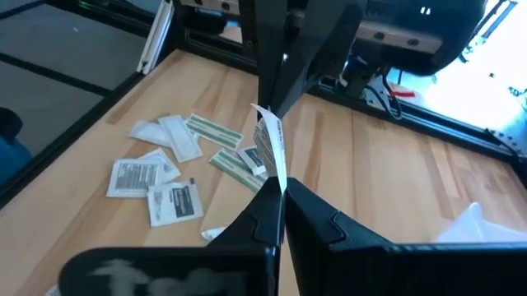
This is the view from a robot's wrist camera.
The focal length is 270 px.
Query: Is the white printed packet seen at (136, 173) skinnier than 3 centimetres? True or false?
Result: False
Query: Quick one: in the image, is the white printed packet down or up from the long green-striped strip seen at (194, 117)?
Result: down
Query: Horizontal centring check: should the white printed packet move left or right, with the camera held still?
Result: right
